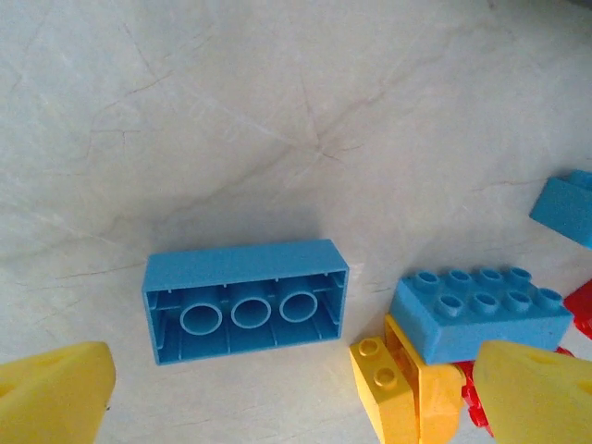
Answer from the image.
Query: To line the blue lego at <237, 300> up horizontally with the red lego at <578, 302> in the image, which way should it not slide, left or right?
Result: Left
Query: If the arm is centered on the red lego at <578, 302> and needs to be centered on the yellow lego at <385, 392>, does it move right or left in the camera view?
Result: Left
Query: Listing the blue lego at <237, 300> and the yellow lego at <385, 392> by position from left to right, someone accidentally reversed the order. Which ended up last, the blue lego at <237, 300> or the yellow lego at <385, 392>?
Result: The blue lego
